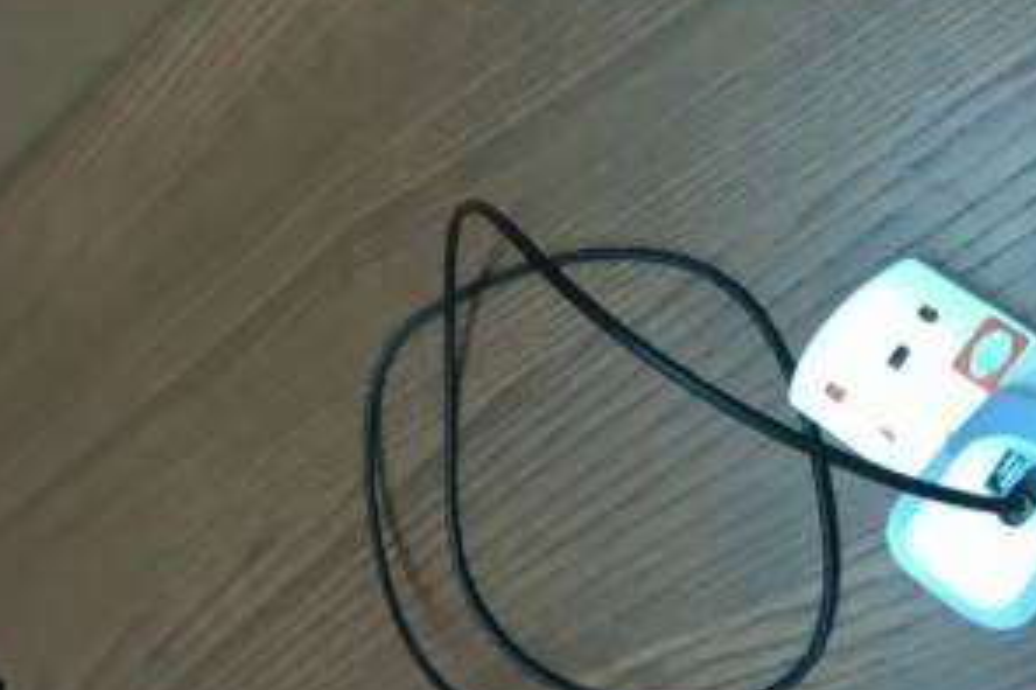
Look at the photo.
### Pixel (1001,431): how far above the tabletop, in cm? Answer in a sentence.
Its height is 6 cm.

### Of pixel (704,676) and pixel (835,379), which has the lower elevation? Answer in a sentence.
It's pixel (704,676).

